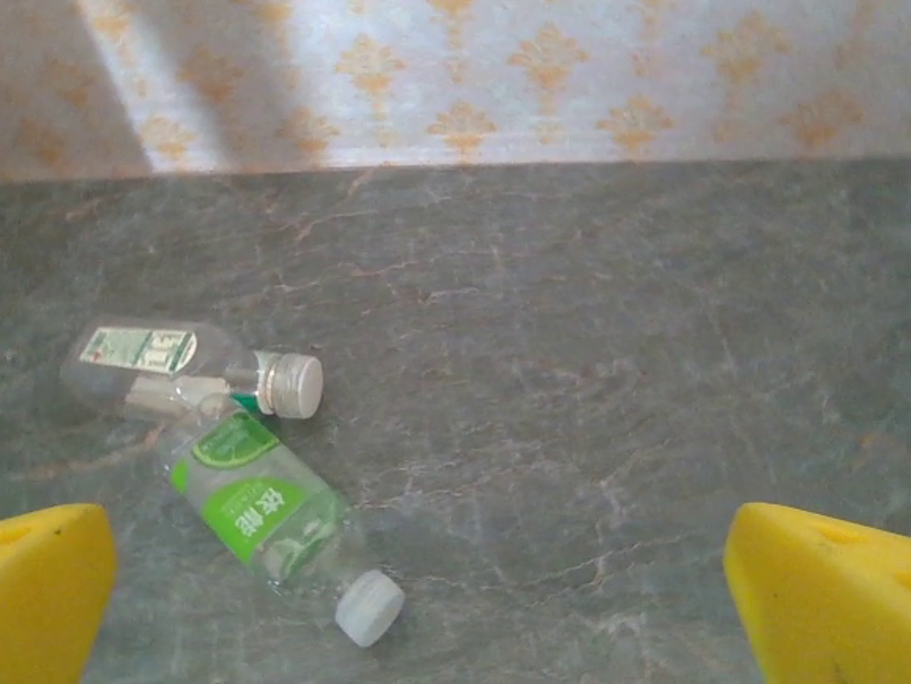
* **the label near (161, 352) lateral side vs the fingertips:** Left.
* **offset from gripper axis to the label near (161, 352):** It's 6 inches left and 5 inches down.
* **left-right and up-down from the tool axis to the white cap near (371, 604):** 1 inch left and 7 inches down.
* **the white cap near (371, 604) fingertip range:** 9 inches.
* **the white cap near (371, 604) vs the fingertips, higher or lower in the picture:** Lower.
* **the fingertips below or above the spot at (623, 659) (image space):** Above.
